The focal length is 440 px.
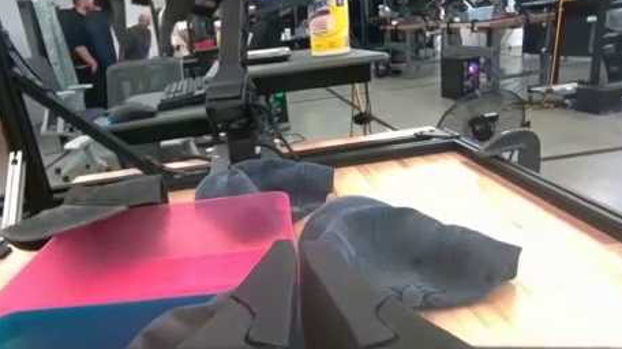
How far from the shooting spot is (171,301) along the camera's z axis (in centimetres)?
31.6

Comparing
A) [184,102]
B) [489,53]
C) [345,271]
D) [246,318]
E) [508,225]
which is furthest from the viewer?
[489,53]

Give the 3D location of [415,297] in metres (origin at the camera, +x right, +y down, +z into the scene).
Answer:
(0.087, 0.105, 0.386)

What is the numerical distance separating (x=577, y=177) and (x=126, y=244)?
7.979ft

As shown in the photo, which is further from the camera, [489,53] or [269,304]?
[489,53]

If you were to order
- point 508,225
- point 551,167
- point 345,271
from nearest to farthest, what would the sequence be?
point 345,271 < point 508,225 < point 551,167

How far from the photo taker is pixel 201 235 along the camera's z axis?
1.648 ft

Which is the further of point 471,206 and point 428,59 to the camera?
point 428,59

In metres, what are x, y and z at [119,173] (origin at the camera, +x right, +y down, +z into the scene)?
(-0.375, -0.001, 0.827)

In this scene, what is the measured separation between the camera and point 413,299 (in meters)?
0.385

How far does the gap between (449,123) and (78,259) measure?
7.660 feet

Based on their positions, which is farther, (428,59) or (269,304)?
(428,59)

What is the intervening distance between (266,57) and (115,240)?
2.507 feet

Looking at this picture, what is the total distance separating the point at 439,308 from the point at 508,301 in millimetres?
59

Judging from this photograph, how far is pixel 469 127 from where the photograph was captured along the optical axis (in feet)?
8.059

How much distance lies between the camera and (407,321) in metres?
0.067

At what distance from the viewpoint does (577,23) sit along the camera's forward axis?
3.539 m

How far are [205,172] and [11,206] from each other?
1.036 ft

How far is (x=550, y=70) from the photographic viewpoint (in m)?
3.598

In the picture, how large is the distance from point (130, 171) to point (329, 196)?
0.414m

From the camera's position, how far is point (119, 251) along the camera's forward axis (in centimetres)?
49.2

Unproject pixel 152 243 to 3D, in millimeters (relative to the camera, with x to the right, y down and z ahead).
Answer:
(-186, 80, 497)

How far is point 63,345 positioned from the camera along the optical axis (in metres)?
0.317
